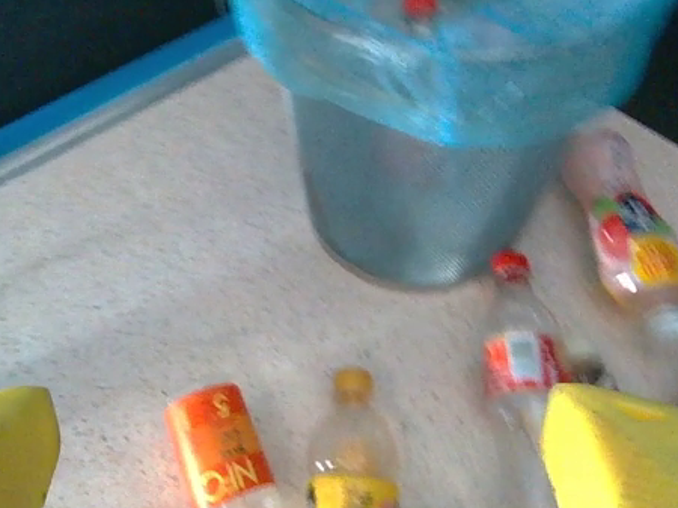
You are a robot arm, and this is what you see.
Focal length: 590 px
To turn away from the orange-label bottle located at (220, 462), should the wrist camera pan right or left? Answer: right
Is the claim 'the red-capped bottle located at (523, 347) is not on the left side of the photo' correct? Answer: yes
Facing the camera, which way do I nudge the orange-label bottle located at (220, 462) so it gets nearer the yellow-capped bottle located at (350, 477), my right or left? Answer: left
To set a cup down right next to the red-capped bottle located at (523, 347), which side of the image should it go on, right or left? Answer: right
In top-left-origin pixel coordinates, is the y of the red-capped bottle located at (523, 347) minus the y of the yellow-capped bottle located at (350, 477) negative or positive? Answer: negative
